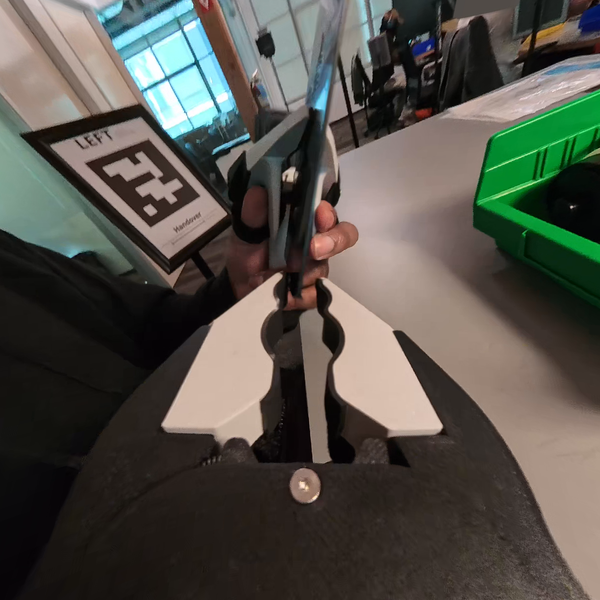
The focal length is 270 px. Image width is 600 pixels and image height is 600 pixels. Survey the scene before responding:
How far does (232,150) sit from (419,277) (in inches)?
156.56

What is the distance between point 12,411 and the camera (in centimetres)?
22.2

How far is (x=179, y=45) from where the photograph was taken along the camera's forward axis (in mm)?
4222

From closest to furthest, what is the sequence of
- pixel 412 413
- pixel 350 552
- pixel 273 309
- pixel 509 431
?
pixel 350 552 → pixel 412 413 → pixel 273 309 → pixel 509 431

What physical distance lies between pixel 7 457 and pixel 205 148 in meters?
5.220

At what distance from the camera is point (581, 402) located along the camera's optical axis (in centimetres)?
14.9

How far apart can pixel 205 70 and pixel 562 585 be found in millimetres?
5978

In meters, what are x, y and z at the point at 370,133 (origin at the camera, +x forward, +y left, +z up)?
(4.024, -1.081, 2.500)

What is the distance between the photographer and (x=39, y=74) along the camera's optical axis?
2.100 meters

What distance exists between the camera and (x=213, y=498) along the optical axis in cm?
4.9

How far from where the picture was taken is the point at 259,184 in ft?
0.590

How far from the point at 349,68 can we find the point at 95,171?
600.8cm

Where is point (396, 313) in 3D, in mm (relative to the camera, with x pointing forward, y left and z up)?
(251, -92, -13)

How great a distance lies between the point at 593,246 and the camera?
0.532ft

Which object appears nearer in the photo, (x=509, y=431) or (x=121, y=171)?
(x=509, y=431)

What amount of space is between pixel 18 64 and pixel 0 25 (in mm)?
270

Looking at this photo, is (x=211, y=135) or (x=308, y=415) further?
(x=211, y=135)

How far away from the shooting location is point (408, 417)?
6.7 cm

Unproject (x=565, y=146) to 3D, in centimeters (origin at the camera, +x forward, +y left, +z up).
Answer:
(22.2, -22.5, 13.0)

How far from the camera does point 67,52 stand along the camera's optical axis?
2.353 meters

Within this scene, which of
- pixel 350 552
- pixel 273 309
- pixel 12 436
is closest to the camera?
pixel 350 552

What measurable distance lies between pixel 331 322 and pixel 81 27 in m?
4.455

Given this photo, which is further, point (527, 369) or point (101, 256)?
point (101, 256)
